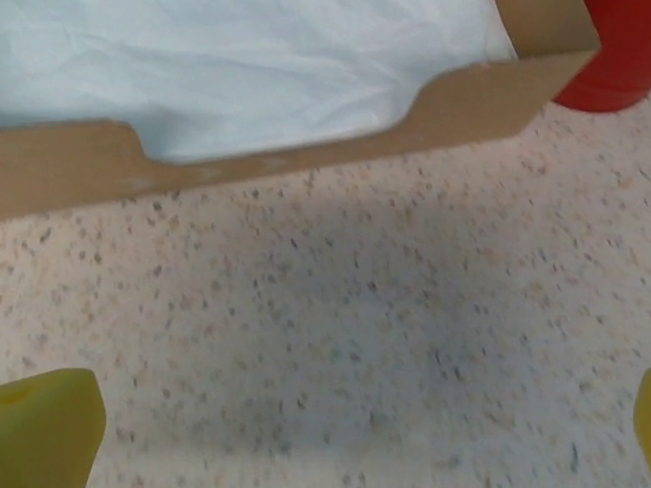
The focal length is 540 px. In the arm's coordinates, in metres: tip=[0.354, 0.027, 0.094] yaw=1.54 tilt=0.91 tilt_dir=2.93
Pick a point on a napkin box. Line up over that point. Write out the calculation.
Napkin box: at (248, 161)
Where the gripper would land: (308, 416)
Error right in the picture: about -0.024 m
Error up in the picture: about 0.077 m
Picture right, in the arm's axes = (cos(yaw), sin(yaw)) = (cos(1.54), sin(1.54)) = (0.031, 1.000)
Picture up, in the arm's axes = (-sin(yaw), cos(yaw)) = (-1.000, 0.031)
Move = error right * picture right + error up * picture up = -0.024 * (0.031, 1.000) + 0.077 * (-1.000, 0.031) = (-0.078, -0.022) m
Target = tip + move = (0.354, 0.027) + (-0.078, -0.022) = (0.276, 0.005) m
Length of the move = sqrt((-0.078)^2 + (-0.022)^2) = 0.081 m
Already lined up (within 0.02 m)? 0.081 >= 0.02, so no
